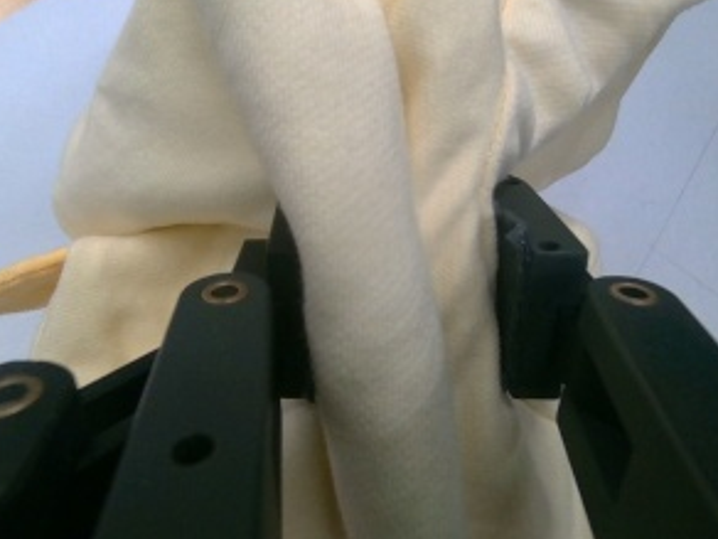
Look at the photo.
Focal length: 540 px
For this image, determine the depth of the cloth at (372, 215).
Maybe 76 mm.
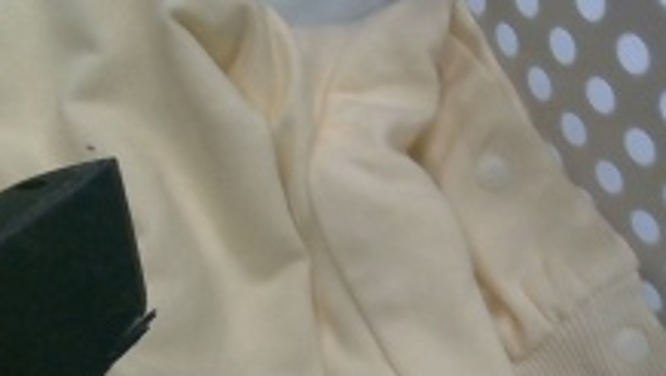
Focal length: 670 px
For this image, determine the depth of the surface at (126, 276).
Maybe 86 mm.
